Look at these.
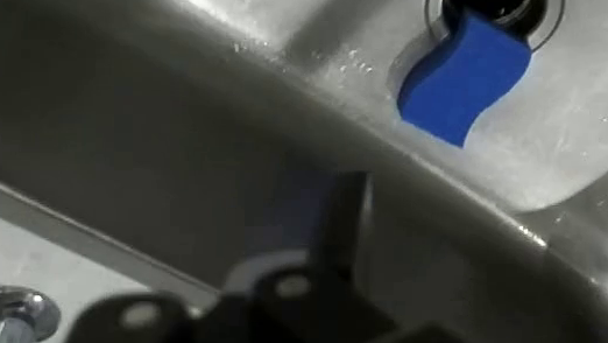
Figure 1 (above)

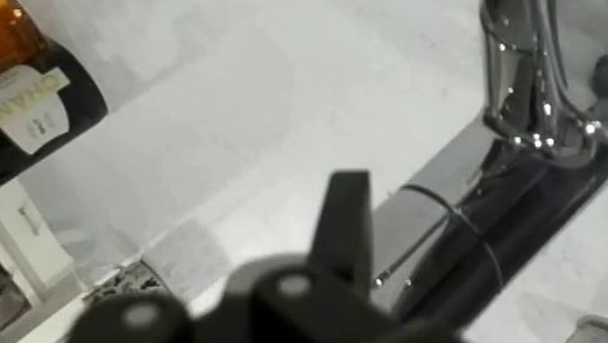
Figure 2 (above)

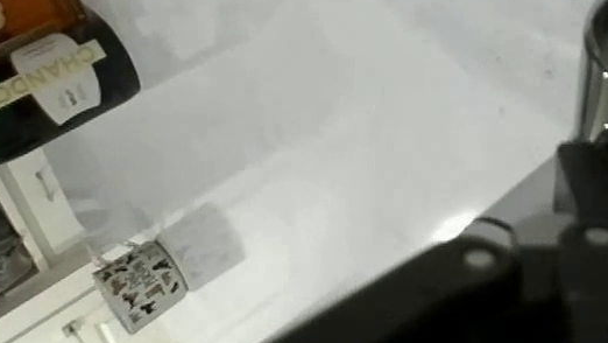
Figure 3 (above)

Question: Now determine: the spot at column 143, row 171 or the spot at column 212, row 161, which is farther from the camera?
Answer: The spot at column 143, row 171

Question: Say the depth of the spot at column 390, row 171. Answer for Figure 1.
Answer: ~73.0cm

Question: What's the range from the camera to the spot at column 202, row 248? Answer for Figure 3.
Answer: ~104.5cm

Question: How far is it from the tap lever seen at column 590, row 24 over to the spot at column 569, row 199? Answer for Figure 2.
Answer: ~5.9cm

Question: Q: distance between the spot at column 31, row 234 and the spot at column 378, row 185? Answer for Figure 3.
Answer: ~226.9cm

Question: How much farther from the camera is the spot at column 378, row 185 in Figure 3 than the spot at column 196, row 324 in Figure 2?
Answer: 40.9cm

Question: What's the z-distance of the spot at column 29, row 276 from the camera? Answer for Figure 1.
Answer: ~53.1cm

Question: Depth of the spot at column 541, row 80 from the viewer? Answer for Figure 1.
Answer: ~64.4cm

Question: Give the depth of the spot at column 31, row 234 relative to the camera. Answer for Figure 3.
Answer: ~264.0cm

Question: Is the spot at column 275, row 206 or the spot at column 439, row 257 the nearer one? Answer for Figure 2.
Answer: The spot at column 439, row 257

